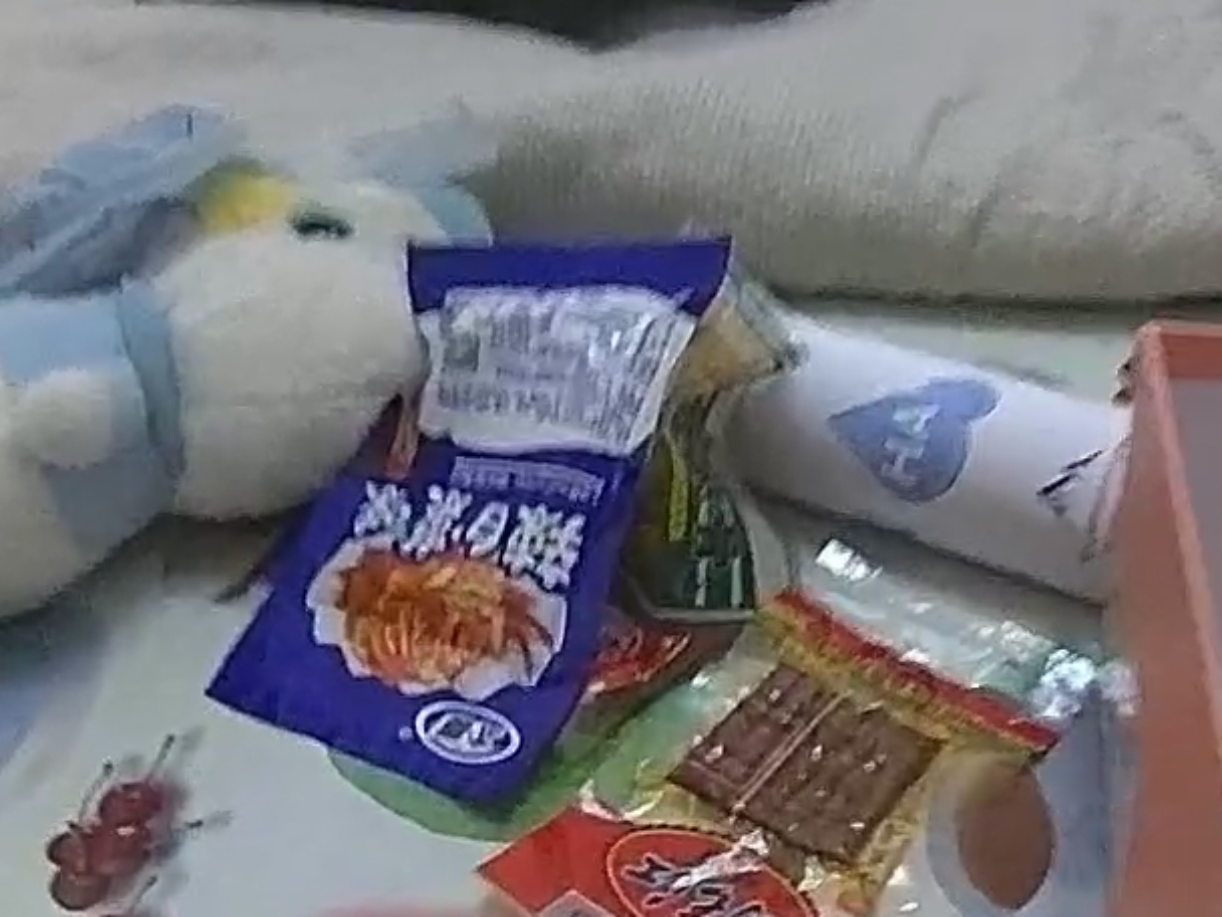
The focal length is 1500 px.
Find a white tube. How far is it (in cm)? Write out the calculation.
Location: (917, 447)
Edges: (902, 537), (952, 361)
Span in the image = sqrt((952 - 902)^2 + (537 - 361)^2) = 183 px
True span ≈ 5.6 cm
Depth = focal length * true span / span in the image = 1500 * 5.6 / 183 = 45.9 cm
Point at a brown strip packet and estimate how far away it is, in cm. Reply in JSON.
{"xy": [817, 749], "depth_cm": 40.3}
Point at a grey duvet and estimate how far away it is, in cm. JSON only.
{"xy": [1078, 95], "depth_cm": 59.6}
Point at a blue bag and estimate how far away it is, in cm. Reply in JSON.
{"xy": [455, 578], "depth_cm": 43.0}
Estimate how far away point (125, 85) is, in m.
0.68
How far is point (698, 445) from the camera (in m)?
0.43
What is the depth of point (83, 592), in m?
0.48
